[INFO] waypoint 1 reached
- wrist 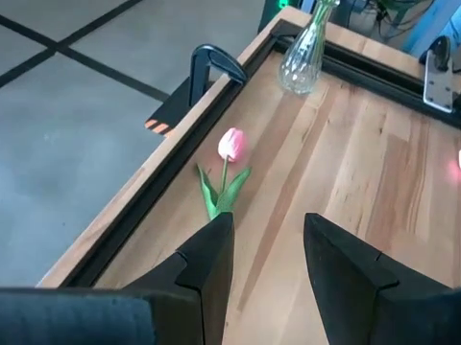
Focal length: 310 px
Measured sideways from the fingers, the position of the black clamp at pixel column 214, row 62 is 0.057 metres left.
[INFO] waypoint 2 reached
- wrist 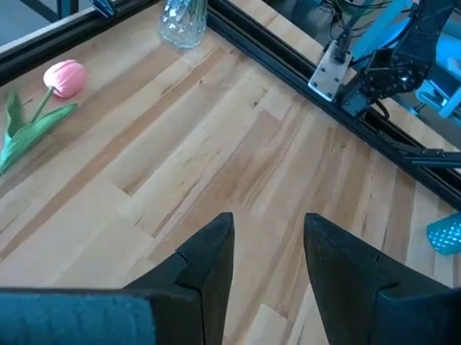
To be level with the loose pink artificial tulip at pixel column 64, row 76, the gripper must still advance 0.258 metres.
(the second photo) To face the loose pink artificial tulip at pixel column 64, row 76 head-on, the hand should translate 0.209 metres left and 0.041 metres up.
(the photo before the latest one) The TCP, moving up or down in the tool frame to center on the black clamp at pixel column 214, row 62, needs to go 0.055 metres up.
